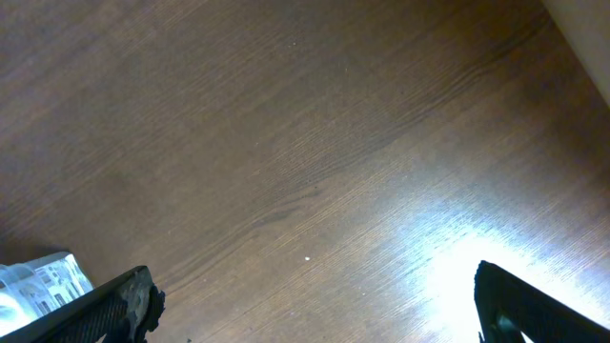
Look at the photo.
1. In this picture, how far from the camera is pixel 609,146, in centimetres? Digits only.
39.3
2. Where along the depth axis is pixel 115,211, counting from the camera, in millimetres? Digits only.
381
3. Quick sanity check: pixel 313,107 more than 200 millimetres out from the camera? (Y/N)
Y.
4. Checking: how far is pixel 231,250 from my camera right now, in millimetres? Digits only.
385
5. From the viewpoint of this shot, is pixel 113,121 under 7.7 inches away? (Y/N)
N.
